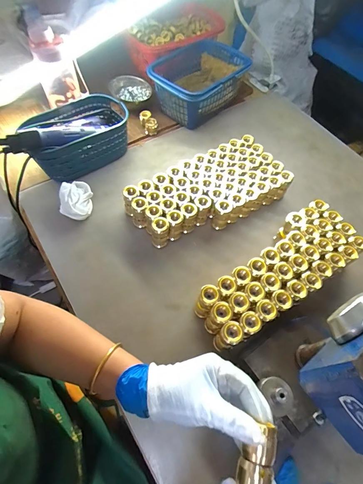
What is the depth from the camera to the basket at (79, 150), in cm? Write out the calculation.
Opposite edges: (29, 154), (127, 109)
Real size across the line of sight: about 24.9 cm
Apparent size = sqrt((127 - 29)^2 + (154 - 109)^2) = 108 px
Focal length: about 280 px
Depth = focal length * real size / apparent size = 280 * 24.9 / 108 = 64.6 cm
